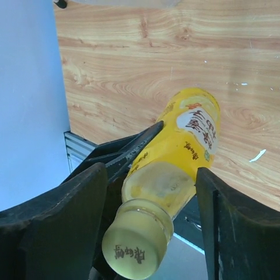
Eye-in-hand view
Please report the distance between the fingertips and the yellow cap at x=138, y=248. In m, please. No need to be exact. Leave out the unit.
0.05

